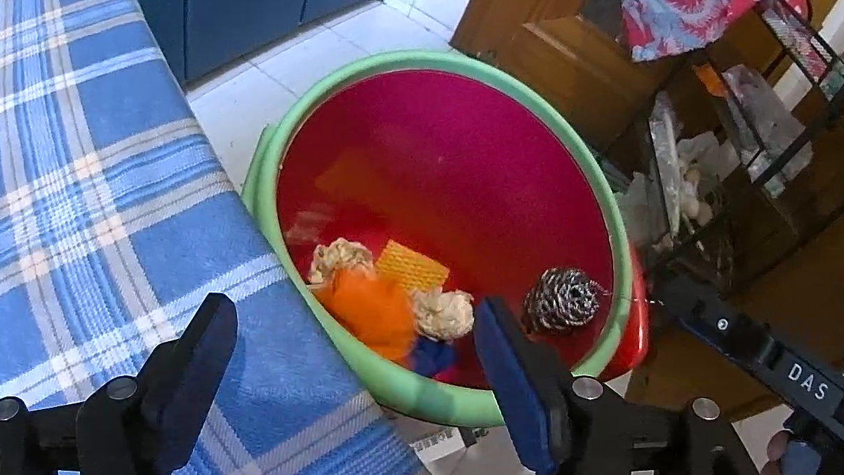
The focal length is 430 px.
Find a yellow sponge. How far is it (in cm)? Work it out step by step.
Pixel: (413, 270)
Opposite edges: (381, 254), (442, 285)
Size in pixels = sqrt((442 - 381)**2 + (285 - 254)**2) = 68 px
Actual size ~ 7.4 cm
Distance from the camera = focal length * actual size / size in pixels = 430 * 7.4 / 68 = 46.8 cm
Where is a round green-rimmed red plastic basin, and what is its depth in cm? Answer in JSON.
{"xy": [425, 149], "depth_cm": 36.5}
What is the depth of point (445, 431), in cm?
38.6
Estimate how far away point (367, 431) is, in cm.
14.0
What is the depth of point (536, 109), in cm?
30.5
